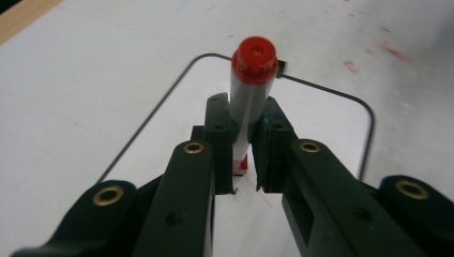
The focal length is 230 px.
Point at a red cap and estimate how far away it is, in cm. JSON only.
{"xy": [254, 59], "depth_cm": 6.7}
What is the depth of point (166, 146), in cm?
17.4
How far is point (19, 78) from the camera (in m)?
0.23
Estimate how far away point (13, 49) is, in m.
0.25
